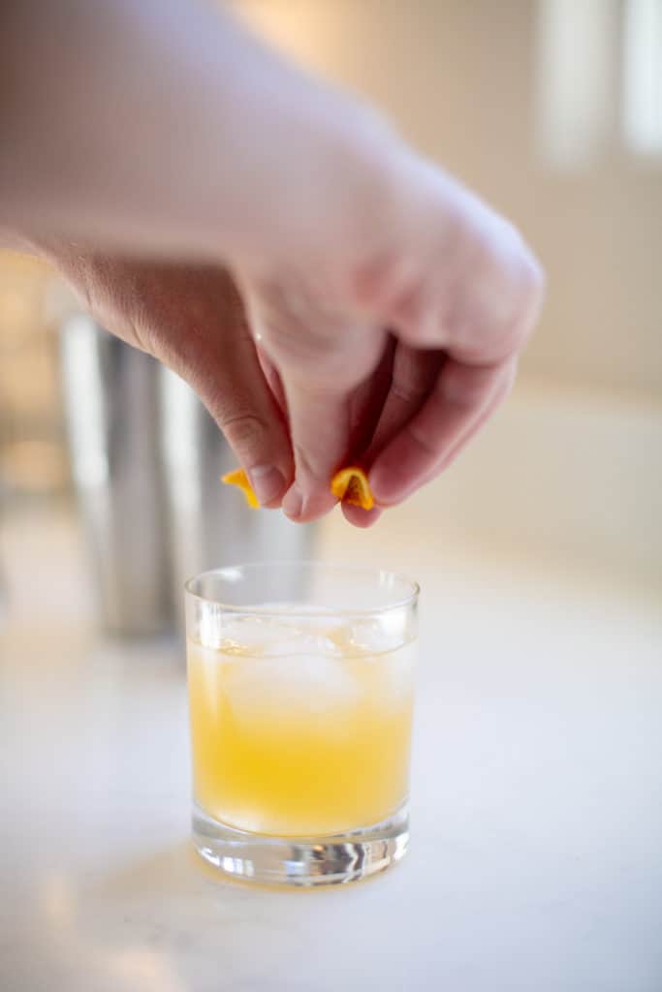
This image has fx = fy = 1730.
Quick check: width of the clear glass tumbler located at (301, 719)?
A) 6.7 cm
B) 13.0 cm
A
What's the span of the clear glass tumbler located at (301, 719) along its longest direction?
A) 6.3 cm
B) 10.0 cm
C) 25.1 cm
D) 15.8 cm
B
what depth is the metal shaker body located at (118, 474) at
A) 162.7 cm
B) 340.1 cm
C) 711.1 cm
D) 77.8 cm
D
